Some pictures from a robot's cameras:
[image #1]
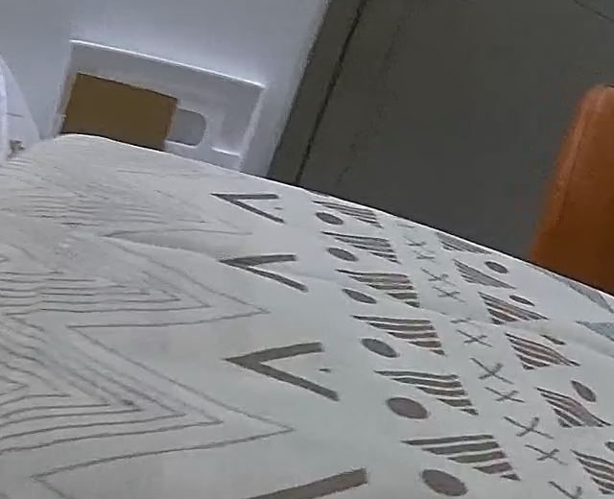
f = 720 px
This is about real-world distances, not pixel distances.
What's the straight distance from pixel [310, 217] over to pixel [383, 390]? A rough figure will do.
Best guess: 17 cm.
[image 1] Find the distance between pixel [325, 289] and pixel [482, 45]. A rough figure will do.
~142 cm
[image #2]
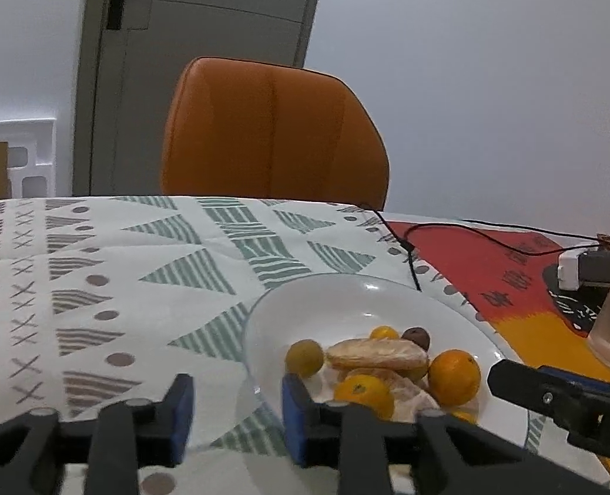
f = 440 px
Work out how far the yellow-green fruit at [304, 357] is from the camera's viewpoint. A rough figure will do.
Looks like 28 cm.
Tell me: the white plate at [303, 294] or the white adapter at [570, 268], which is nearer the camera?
The white plate, by the look of it.
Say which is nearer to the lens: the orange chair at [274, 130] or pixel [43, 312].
Pixel [43, 312], I think.
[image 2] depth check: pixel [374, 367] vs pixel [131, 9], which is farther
Pixel [131, 9] is the more distant one.
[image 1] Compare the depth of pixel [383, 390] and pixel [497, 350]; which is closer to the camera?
It looks like pixel [383, 390] is nearer.
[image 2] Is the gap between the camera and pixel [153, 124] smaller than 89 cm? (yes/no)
no
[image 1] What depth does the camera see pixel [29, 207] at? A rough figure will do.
It's 34 cm away.
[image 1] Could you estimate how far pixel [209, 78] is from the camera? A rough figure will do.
Pixel [209, 78] sits about 159 cm away.
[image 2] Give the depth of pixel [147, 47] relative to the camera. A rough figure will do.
141 cm from the camera.
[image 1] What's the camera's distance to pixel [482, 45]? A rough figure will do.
The camera is 162 cm from pixel [482, 45].
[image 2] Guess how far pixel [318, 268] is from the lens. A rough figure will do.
The camera is 43 cm from pixel [318, 268].
